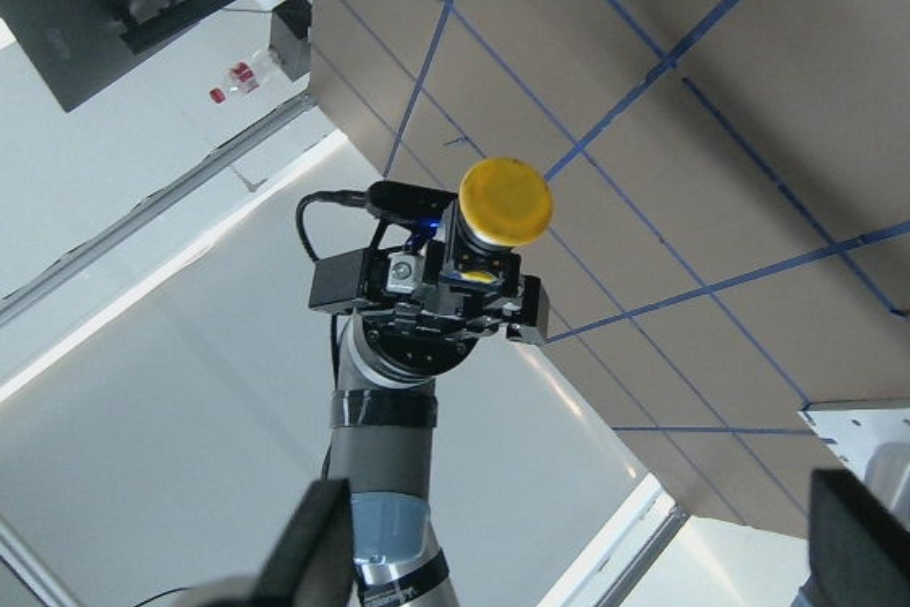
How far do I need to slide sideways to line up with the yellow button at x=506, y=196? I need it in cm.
left 1.9 centimeters
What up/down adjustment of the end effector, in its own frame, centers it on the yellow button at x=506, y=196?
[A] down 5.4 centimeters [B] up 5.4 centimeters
[B] up 5.4 centimeters
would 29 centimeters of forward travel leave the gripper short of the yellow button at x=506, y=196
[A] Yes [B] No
[B] No
